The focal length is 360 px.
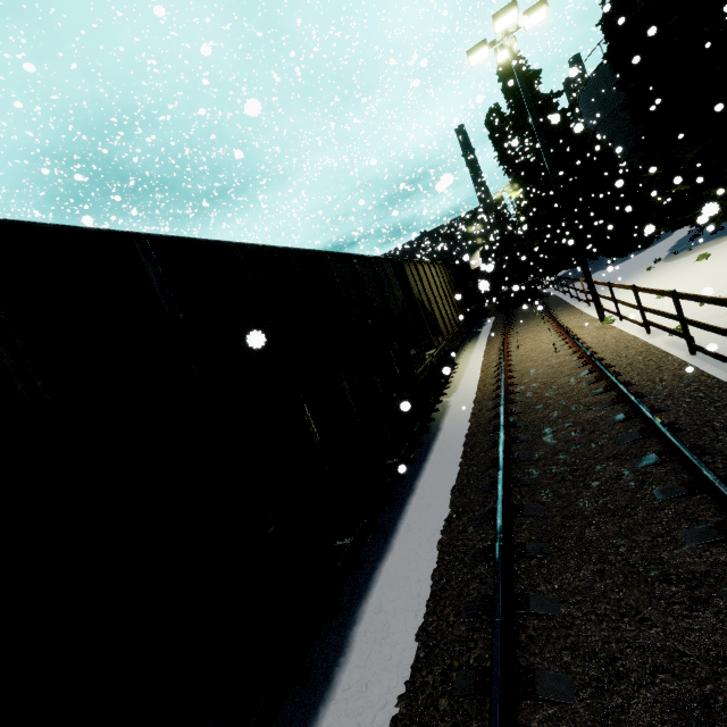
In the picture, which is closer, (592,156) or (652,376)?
(652,376)

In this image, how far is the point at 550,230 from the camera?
101 ft

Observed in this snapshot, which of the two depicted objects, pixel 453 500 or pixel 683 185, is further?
pixel 683 185

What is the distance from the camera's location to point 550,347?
1185 centimetres

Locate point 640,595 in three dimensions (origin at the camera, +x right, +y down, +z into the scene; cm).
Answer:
(227, 191, 299)

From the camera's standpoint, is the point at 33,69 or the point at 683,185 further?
the point at 683,185

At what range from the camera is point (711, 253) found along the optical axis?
13148 mm

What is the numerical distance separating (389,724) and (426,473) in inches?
156

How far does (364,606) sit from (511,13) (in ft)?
49.5

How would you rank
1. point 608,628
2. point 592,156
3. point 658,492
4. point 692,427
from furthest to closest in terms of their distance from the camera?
1. point 592,156
2. point 692,427
3. point 658,492
4. point 608,628

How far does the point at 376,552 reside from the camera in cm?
488

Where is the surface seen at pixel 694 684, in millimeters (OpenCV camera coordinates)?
(2107, 2042, 2312)

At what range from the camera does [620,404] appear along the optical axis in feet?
20.4

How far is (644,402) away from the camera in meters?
5.95

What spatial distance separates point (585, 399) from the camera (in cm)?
700

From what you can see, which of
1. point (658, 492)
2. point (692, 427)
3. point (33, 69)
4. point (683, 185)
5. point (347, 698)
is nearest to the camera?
point (347, 698)

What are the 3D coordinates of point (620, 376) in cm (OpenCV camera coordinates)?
(519, 26, 733)

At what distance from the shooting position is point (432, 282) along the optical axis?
45.6ft

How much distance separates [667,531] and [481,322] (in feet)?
79.4

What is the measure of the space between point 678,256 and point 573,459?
53.3 ft

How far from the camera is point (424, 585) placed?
413 centimetres

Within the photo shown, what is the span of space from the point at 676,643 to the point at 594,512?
158cm

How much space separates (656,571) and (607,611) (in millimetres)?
598
